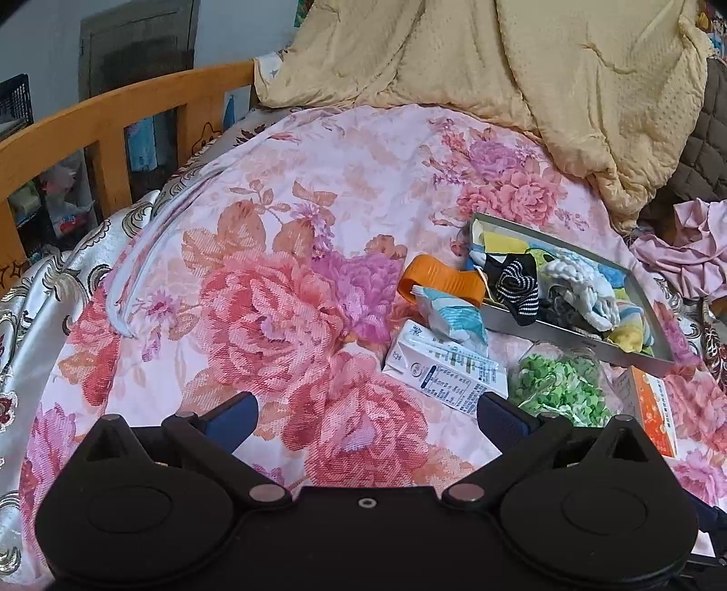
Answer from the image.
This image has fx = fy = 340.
Pixel [414, 333] is at a depth of thirty-one centimetres.
A string stretched from pixel [414, 333] to pixel [502, 567] would measure twenty-eight centimetres.
Given pixel [460, 493] and pixel [436, 289], the farther one from the lens is pixel [436, 289].
The picture puts pixel [229, 337] at a depth of twenty-four centimetres.
